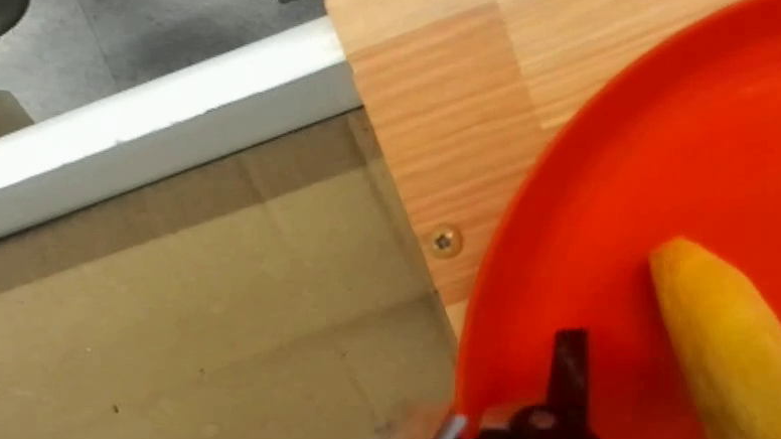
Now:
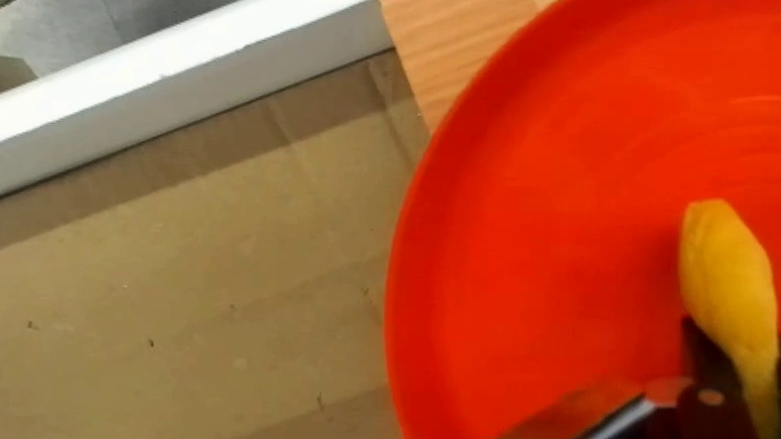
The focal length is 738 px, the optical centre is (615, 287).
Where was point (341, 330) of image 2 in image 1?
[318, 395]
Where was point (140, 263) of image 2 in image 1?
[104, 325]
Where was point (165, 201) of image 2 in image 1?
[131, 261]
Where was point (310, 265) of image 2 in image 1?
[285, 327]
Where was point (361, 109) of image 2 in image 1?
[340, 165]
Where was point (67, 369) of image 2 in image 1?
[25, 436]
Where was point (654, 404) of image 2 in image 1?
on the gripper
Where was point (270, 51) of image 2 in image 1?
[237, 112]
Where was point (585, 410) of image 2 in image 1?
on the gripper
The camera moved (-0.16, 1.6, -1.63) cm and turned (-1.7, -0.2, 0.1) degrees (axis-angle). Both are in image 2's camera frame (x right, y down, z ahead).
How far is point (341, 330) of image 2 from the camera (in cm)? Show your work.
Match in image 1: (318, 395)
Lens distortion: small
Corrected for the turn = (318, 395) rotated by (1.7, 0.2, -0.1) degrees = (322, 373)
Disparity in y = 373 - 330 = 43 px
Pixels from centre = 373 - 287 = 86 px
Depth = (focal length * move down - pixels from centre * move ahead) / disparity = (738 * 1.6 - 86 * (-1.63)) / 43 = (1180.8 - (-140.18)) / 43 = 1320.98 / 43 = 30.7 cm
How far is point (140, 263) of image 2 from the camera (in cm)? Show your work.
Match in image 1: (104, 325)
Lens distortion: small
Corrected for the turn = (104, 325) rotated by (1.7, 0.2, -0.1) degrees = (108, 304)
Disparity in y = 304 - 263 = 41 px
Pixels from centre = 304 - 287 = 17 px
Depth = (focal length * move down - pixels from centre * move ahead) / disparity = (738 * 1.6 - 17 * (-1.63)) / 41 = (1180.8 - (-27.71)) / 41 = 1208.51 / 41 = 29.5 cm
